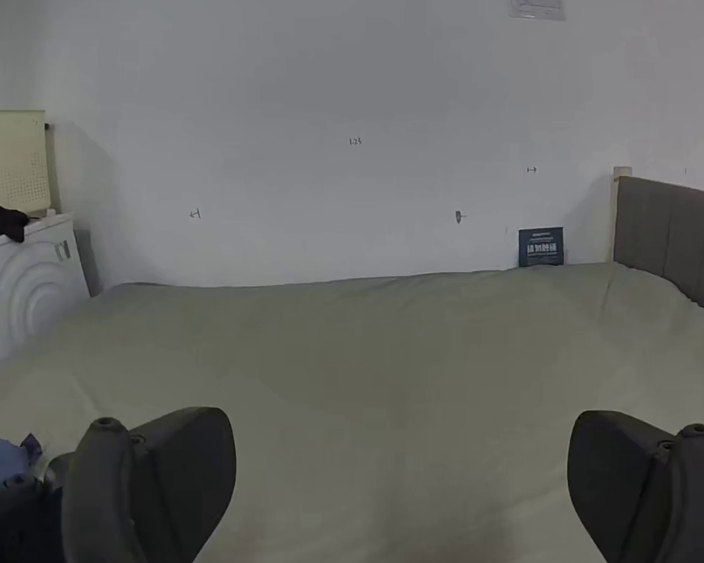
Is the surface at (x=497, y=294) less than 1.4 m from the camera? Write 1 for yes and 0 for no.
1

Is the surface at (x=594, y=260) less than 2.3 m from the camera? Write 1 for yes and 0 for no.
1

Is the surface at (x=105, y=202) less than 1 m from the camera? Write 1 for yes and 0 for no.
0

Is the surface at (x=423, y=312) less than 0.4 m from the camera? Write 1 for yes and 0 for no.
0

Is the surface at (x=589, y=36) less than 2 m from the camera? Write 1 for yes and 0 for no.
1

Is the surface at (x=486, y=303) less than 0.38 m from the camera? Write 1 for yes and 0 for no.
0

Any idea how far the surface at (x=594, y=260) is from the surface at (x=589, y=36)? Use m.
0.863 m

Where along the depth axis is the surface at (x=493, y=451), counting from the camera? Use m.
0.464 m

